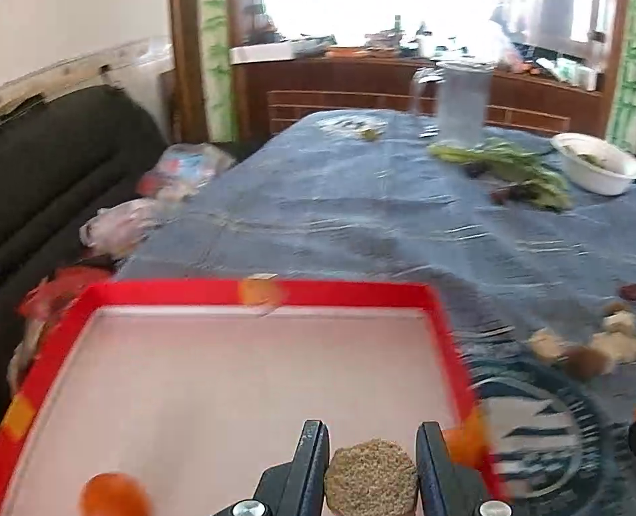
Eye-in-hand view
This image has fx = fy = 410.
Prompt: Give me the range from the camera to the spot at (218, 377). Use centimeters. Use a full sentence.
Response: From where the picture was taken, the spot at (218, 377) is about 23.9 cm away.

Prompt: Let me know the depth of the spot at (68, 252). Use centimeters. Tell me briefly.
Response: The depth of the spot at (68, 252) is 86.8 cm.

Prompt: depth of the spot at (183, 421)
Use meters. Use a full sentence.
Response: The spot at (183, 421) lies at roughly 0.210 m from the camera.

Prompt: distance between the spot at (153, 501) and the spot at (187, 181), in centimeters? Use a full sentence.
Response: The direct distance between the spot at (153, 501) and the spot at (187, 181) works out to 94.3 cm.

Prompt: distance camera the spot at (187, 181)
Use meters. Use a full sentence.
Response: The range from the camera to the spot at (187, 181) is 1.017 m.

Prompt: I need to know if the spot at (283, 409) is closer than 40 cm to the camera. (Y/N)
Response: Y

